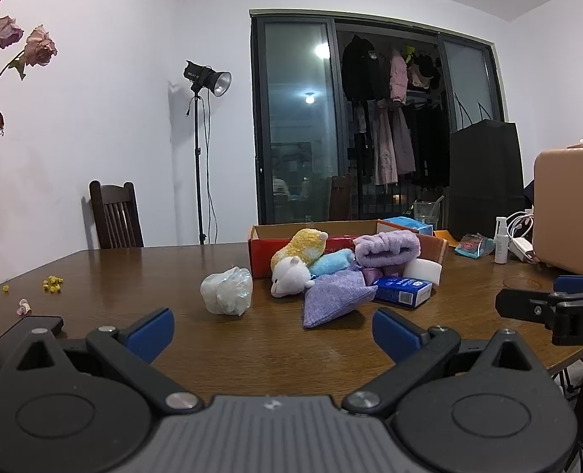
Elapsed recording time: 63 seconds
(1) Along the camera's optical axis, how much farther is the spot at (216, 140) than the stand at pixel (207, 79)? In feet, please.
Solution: around 1.0 feet
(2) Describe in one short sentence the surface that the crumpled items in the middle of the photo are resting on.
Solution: They are resting on a brown wooden table.
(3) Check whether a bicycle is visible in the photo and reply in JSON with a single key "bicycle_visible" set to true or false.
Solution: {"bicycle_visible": false}
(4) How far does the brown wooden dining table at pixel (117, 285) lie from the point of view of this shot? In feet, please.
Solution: around 1.7 feet
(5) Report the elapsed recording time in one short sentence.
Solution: The elapsed recording time is 63 seconds.
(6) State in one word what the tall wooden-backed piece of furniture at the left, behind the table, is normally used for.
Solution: Sitting
